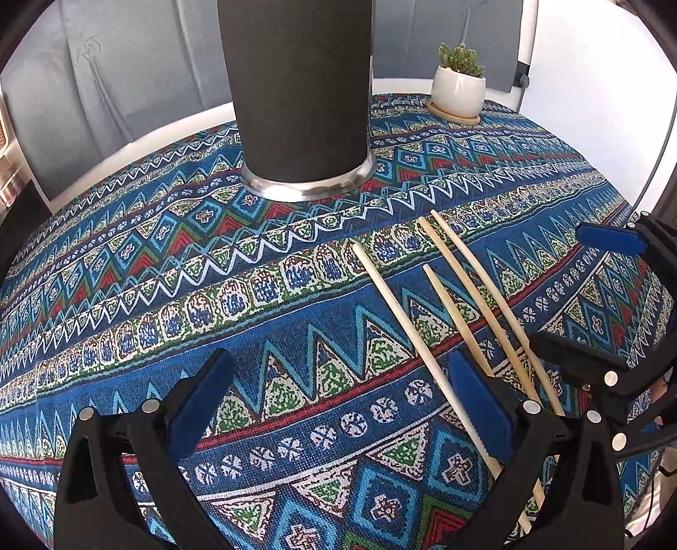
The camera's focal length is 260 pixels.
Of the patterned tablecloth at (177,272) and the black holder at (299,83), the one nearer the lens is the black holder.
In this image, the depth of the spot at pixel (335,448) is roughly 9 cm.
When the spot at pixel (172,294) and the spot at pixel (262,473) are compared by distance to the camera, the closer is the spot at pixel (262,473).
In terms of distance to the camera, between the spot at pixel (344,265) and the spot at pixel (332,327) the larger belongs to the spot at pixel (344,265).
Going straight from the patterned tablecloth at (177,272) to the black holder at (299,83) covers 14 cm.
